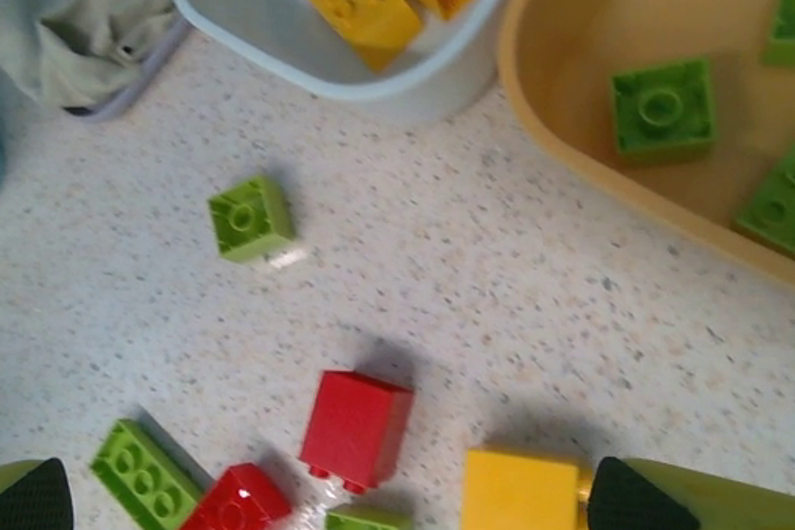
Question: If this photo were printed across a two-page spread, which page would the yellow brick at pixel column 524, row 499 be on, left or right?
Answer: right

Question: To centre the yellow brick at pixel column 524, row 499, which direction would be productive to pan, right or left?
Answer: right

